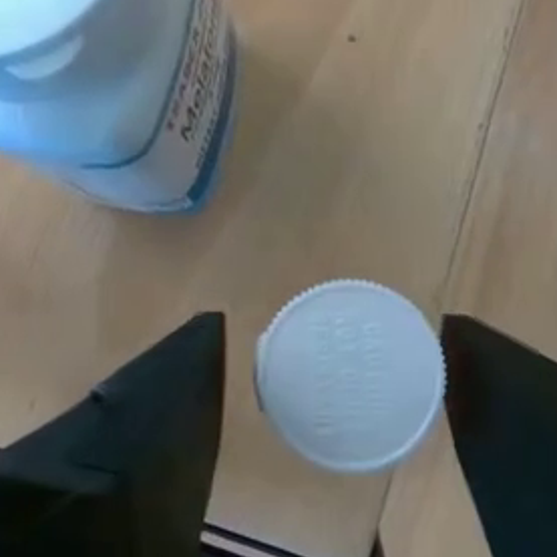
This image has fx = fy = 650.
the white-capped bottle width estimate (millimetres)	26
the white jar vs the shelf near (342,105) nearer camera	white jar
